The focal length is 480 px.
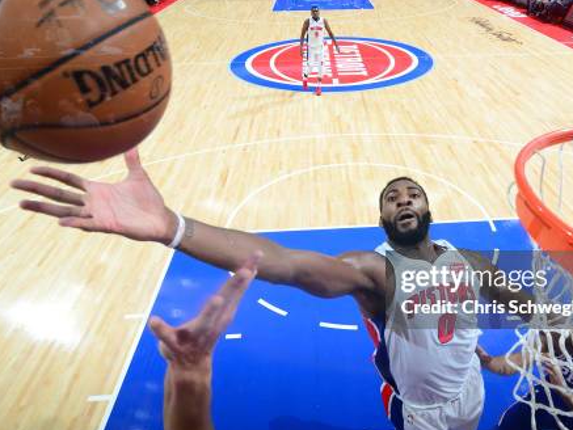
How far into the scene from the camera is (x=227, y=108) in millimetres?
7446

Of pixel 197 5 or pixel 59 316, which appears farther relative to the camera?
pixel 197 5

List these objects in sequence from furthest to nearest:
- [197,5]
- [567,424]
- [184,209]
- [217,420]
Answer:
[197,5]
[184,209]
[217,420]
[567,424]

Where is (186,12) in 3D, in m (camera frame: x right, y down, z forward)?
(-2.99, -6.12, 14.65)

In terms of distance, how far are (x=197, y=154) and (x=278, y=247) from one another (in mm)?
4511

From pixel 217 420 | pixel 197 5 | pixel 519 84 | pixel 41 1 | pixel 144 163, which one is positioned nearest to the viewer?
pixel 41 1

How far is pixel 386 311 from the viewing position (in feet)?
6.67

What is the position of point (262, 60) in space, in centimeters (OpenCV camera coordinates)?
(-46, -308, 964)

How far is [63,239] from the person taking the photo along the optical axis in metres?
4.74

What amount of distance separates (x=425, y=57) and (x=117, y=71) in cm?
916

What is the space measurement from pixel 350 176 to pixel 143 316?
269 cm

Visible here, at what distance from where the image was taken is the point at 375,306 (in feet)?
6.73

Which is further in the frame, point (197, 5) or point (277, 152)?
point (197, 5)

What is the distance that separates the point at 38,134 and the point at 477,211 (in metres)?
4.05

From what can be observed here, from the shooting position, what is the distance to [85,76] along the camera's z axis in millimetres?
1439

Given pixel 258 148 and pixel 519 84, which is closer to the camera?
pixel 258 148

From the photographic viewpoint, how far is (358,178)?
5298 mm

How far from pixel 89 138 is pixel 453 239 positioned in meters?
3.39

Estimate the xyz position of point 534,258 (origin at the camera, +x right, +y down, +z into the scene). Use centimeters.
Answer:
(124, 22, 236)

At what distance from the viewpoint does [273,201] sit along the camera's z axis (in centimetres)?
499

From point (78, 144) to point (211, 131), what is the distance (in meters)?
5.24

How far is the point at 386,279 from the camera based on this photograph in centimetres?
200

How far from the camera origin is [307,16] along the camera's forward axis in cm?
1344
